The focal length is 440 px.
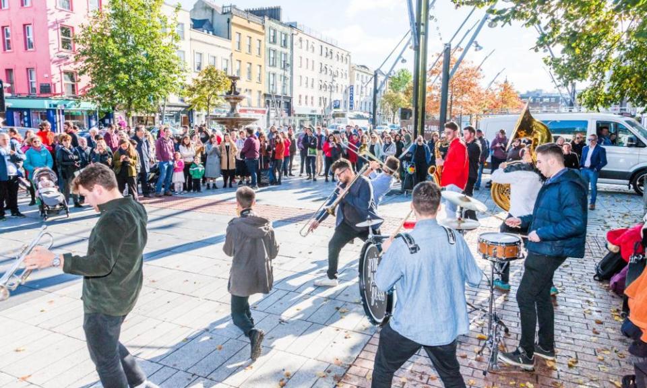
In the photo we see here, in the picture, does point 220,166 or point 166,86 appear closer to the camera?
point 220,166

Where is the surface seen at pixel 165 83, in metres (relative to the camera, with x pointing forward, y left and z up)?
(24.53, 8.82, 6.15)

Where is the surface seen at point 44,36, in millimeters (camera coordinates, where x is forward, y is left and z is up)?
(28469, 18048, 10192)

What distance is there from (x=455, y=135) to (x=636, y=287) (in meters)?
4.59

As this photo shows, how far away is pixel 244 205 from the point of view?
14.3 feet

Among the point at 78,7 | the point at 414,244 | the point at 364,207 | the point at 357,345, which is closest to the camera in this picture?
the point at 414,244

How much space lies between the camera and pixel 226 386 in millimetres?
3898

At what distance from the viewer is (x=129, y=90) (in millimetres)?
24109

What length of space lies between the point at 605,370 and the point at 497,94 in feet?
135

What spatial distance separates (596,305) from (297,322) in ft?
12.9

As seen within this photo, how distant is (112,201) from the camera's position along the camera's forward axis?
3131mm

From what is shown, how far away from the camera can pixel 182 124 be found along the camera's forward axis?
38.4m

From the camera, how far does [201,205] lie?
12.2 m

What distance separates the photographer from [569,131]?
15875mm

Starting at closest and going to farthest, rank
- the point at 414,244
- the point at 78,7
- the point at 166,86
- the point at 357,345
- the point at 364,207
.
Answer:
1. the point at 414,244
2. the point at 357,345
3. the point at 364,207
4. the point at 166,86
5. the point at 78,7

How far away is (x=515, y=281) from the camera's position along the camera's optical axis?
264 inches

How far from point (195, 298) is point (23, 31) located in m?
32.1

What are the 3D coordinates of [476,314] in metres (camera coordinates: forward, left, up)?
(5.51, -1.92, -1.51)

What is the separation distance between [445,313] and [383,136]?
14.8 meters

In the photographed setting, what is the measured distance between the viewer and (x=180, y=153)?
14.0 metres

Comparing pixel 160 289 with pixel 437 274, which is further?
pixel 160 289

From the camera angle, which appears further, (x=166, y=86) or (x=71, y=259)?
(x=166, y=86)

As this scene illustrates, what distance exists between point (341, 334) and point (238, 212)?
179 cm
